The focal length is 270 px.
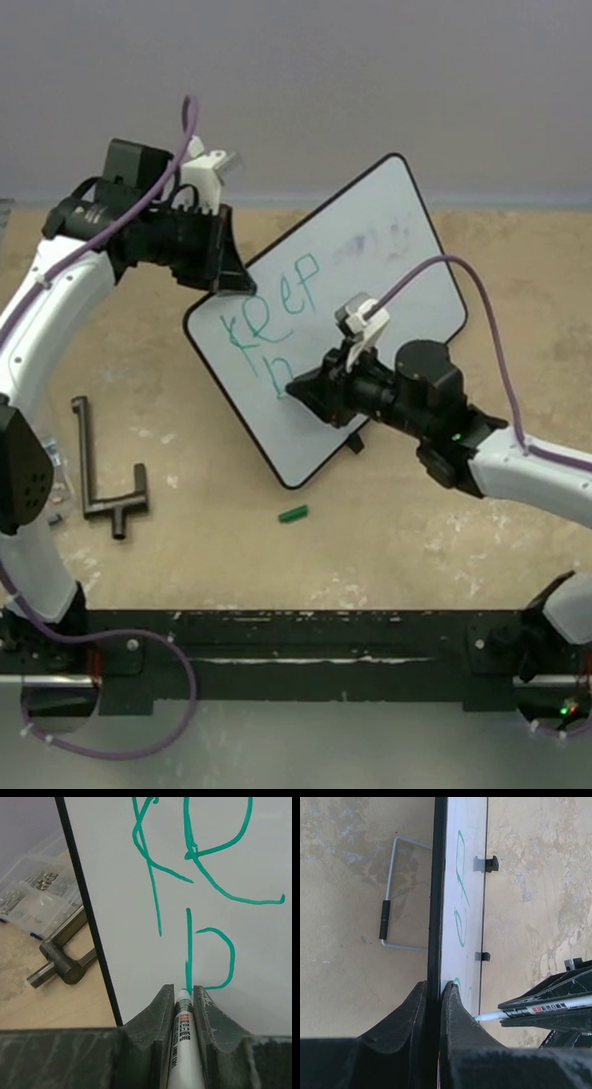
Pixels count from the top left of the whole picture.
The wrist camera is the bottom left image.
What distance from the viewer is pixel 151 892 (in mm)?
155

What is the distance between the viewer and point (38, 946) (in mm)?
455

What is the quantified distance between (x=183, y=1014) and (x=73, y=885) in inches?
14.89

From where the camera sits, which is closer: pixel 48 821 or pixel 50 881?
pixel 50 881

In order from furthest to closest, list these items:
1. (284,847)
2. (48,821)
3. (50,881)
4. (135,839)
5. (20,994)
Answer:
(48,821) > (50,881) > (20,994) > (135,839) > (284,847)

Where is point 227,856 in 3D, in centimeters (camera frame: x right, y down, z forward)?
(4.3, -4.5, 13.4)

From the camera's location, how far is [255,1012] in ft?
0.528

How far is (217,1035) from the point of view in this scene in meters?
0.076

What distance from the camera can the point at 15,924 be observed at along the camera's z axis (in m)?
0.509

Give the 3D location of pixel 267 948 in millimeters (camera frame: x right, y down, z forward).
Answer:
(70, 3, 143)

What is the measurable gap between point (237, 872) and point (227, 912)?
0.023 metres

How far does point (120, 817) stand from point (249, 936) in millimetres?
96

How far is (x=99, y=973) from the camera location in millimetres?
378

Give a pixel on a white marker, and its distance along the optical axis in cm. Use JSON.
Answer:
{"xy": [181, 1040], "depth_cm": 9.1}

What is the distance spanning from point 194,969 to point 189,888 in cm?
5.1

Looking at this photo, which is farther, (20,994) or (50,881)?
(50,881)

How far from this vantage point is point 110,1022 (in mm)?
332

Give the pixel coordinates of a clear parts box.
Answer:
[29, 888]

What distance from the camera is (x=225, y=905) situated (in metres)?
0.143
